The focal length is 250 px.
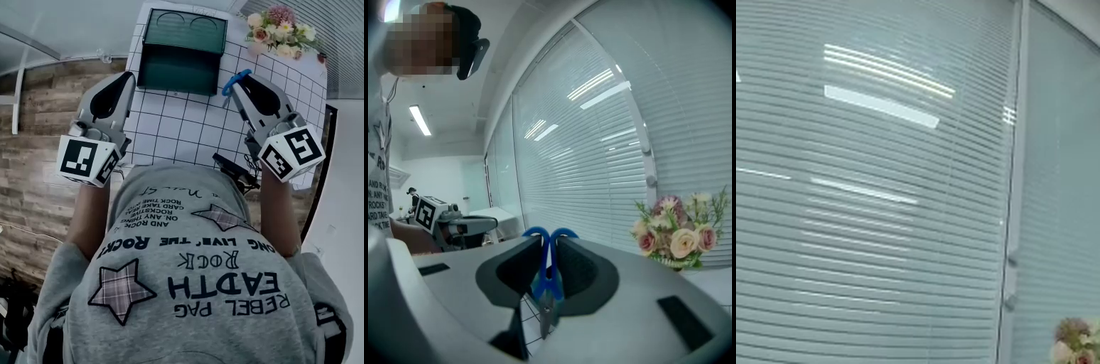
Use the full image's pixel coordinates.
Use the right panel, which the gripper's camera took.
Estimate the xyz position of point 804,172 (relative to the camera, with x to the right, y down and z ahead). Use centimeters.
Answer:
(-23.3, -2.6, 53.7)

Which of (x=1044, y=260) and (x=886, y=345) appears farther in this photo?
(x=1044, y=260)

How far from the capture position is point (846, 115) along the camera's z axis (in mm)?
606

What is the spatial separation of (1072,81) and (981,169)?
2.187 ft

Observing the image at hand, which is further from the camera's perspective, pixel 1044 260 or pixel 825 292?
pixel 1044 260

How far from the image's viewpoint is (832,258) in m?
0.484

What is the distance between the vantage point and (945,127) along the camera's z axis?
0.657m

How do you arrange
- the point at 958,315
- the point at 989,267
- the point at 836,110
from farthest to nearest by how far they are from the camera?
1. the point at 836,110
2. the point at 989,267
3. the point at 958,315

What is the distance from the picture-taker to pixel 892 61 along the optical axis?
69.8 cm

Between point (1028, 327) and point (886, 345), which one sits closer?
point (886, 345)

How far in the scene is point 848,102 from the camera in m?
0.620

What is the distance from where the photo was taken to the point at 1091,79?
972mm

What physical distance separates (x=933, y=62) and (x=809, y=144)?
15.88 inches

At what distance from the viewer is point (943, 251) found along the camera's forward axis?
1.750ft

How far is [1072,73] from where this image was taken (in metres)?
0.936

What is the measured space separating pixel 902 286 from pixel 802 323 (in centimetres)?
20.8

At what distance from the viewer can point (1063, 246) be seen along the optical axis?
1.977 ft

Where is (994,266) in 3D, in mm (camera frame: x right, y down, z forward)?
(175, 196, 543)

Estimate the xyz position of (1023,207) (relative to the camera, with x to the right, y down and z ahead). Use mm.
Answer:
(276, 58, 620)

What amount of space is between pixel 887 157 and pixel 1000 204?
11.55 inches

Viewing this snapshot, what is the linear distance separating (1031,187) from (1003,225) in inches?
6.02

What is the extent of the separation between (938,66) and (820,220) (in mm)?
517

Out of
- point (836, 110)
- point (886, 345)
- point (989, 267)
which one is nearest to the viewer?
point (886, 345)
